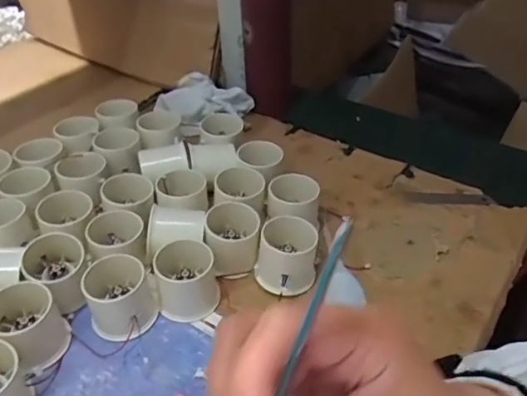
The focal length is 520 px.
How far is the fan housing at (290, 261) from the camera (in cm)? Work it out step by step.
Opposite edges: (286, 215), (286, 296)
True size ≈ 7.4 cm
Size in the image = 296 - 215 = 81 px
Depth = focal length * true size / size in the image = 520 * 7.4 / 81 = 47.5 cm
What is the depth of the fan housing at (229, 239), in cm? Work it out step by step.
Opposite edges: (232, 201), (232, 277)
True size ≈ 7.2 cm
Size in the image = 277 - 201 = 76 px
Depth = focal length * true size / size in the image = 520 * 7.2 / 76 = 49.3 cm
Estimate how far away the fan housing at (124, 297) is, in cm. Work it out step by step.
Opposite edges: (119, 253), (119, 341)
True size ≈ 7.5 cm
Size in the image = 341 - 253 = 88 px
Depth = focal length * true size / size in the image = 520 * 7.5 / 88 = 44.3 cm
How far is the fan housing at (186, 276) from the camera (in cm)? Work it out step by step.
Opposite edges: (186, 239), (186, 322)
True size ≈ 7.3 cm
Size in the image = 322 - 239 = 83 px
Depth = focal length * true size / size in the image = 520 * 7.3 / 83 = 45.7 cm
